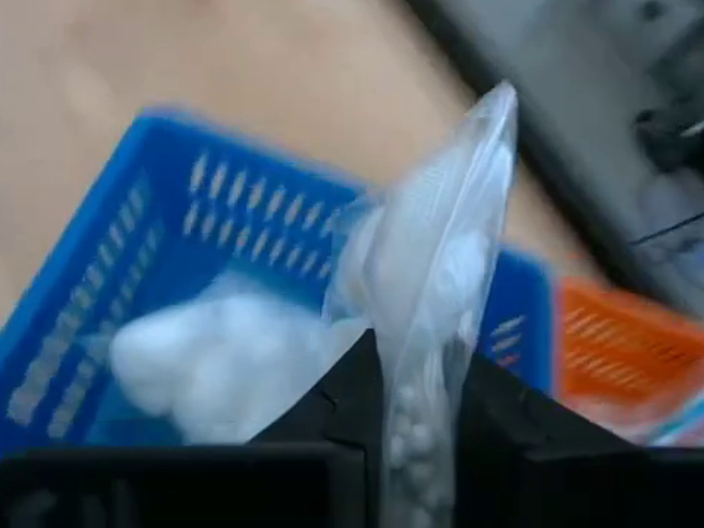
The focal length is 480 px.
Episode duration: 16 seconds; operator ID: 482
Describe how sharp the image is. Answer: Blurry and soft
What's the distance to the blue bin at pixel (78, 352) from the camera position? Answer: Its depth is about 5.2 in.
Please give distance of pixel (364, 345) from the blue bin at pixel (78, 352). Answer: 3.4 in
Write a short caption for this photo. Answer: Gripper holding a clear plastic bag
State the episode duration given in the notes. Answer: The episode duration is 16 seconds.
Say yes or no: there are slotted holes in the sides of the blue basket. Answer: Yes
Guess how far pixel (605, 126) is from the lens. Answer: 70.3 in, roughly.
